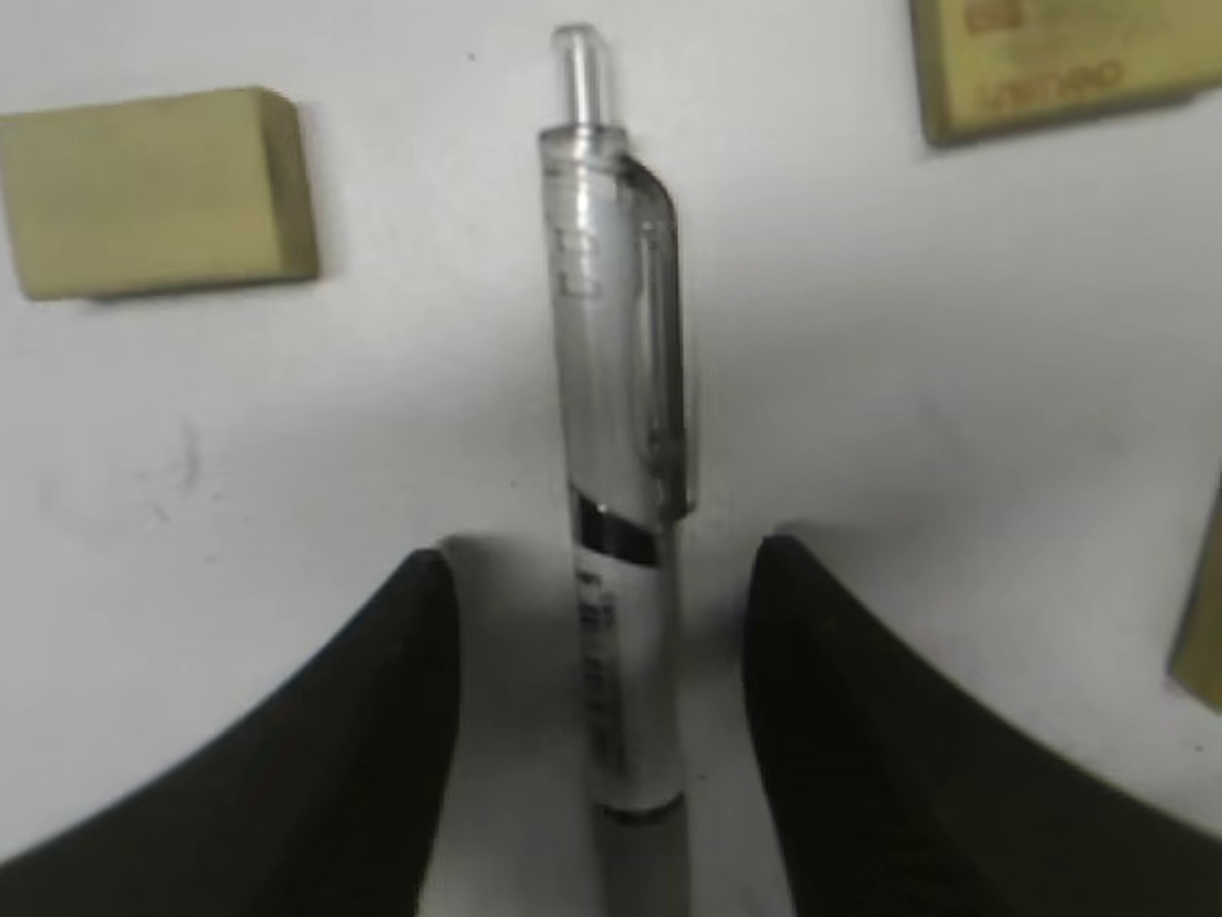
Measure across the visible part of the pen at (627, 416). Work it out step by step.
Actual size ≈ 1.5 cm
Endpoints: (562, 422), (687, 412)
Size in pixels = sqrt((687 - 562)^2 + (422 - 412)^2) = 125 px
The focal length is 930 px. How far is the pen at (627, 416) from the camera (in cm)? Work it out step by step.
Depth = focal length * actual size / size in pixels = 930 * 1.5 / 125 = 11.2 cm
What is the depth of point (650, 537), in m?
0.11
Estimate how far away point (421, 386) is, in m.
0.12
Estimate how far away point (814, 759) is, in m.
0.09
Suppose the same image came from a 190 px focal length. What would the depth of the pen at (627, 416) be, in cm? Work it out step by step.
Depth = focal length * actual size / size in pixels = 190 * 1.5 / 125 = 2.3 cm
